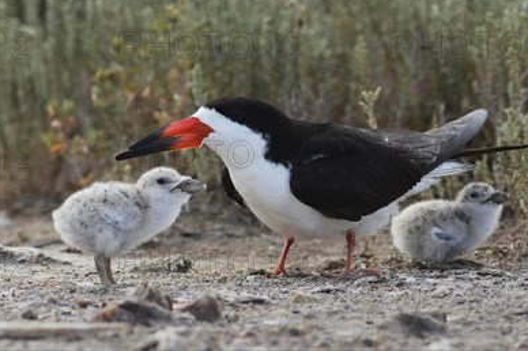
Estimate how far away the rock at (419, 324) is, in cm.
840.6
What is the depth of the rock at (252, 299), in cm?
950.8
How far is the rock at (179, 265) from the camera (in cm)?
1135.9
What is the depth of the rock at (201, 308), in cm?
865.6
